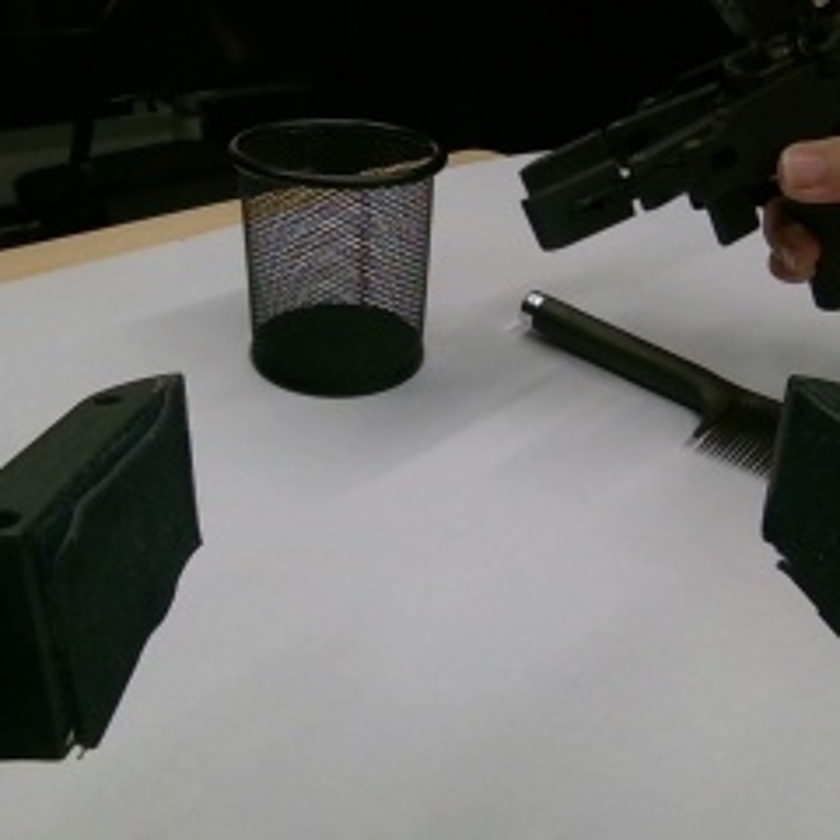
How wide is the cup from the gripper's point of view?
Answer: 7.6 cm
Give me the range from the camera to the comb.
Answer: 35.5 cm
Measure how far the comb seen at (645, 369) and the cup seen at (337, 246) are from each other.
Answer: 15.4 cm
Determine the length of the cup.
Answer: 12.7 cm
What is the depth value of the cup?
Answer: 29.9 cm
